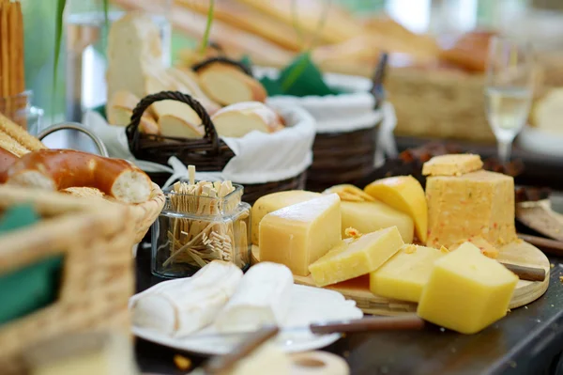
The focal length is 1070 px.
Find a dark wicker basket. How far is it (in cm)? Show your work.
Location: (193, 148)
Edges: (131, 119), (302, 187)
Apparent size = √((302 - 131)² + (187 - 119)²) = 184 px
Real size ≈ 20.6 cm
Distance = focal length × real size / apparent size = 1070 × 20.6 / 184 = 119.8 cm
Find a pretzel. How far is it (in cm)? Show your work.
Location: (82, 174)
Edges: (14, 164), (149, 183)
Apparent size = √((149 - 14)² + (183 - 164)²) = 136 px
Real size ≈ 12.7 cm
Distance = focal length × real size / apparent size = 1070 × 12.7 / 136 = 99.9 cm
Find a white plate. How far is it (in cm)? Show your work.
Location: (287, 341)
Edges: (137, 335), (358, 309)
Apparent size = √((358 - 137)² + (335 - 309)²) = 223 px
Real size ≈ 20.3 cm
Distance = focal length × real size / apparent size = 1070 × 20.3 / 223 = 97.4 cm
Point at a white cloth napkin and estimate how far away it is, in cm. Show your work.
Location: (246, 149)
Edges: (84, 125), (311, 153)
Apparent size = √((311 - 84)² + (153 - 125)²) = 229 px
Real size ≈ 26.3 cm
Distance = focal length × real size / apparent size = 1070 × 26.3 / 229 = 122.9 cm
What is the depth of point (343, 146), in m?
1.529
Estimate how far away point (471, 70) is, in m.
2.141
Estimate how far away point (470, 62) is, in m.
2.131
